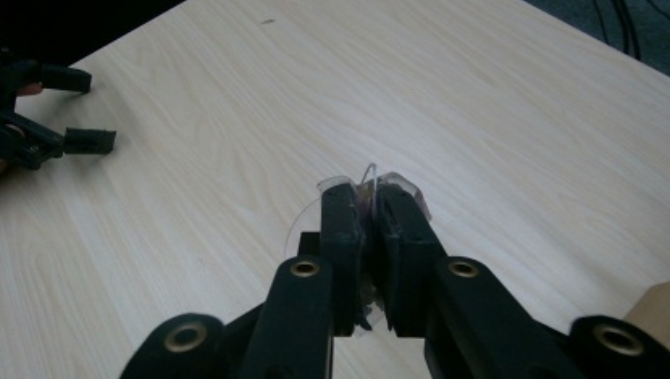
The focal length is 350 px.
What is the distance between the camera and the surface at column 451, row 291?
66 millimetres
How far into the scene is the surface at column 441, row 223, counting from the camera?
276 millimetres
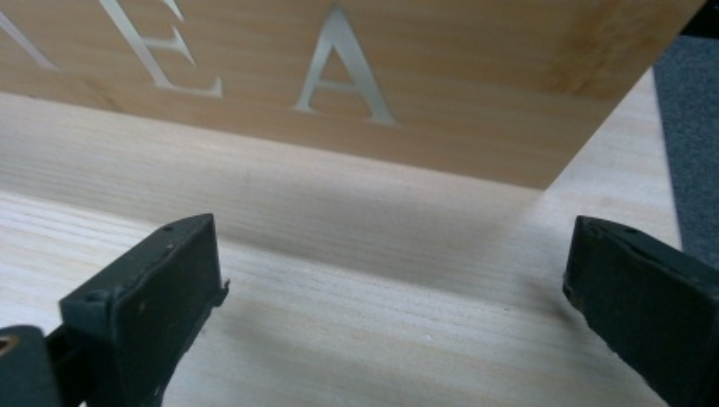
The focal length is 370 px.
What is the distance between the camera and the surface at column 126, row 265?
62 millimetres
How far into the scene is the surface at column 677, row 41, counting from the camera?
1030 millimetres
